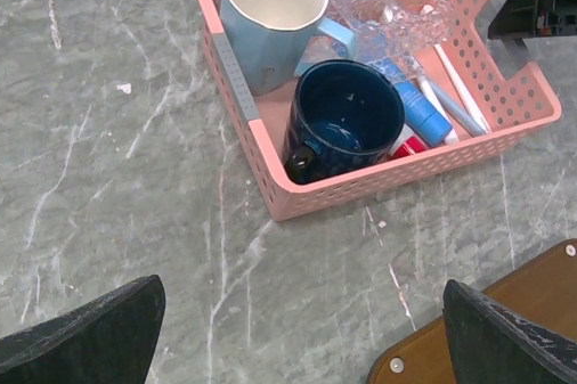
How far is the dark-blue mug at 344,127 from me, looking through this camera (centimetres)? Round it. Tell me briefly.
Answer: The distance from the camera to the dark-blue mug at 344,127 is 46 cm.
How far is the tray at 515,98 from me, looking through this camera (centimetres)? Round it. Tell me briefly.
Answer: The distance from the camera to the tray at 515,98 is 49 cm.
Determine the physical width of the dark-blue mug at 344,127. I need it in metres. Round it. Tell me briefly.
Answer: The physical width of the dark-blue mug at 344,127 comes out to 0.10 m.
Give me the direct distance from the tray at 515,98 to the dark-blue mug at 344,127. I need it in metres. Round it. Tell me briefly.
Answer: The tray at 515,98 and the dark-blue mug at 344,127 are 0.18 m apart.
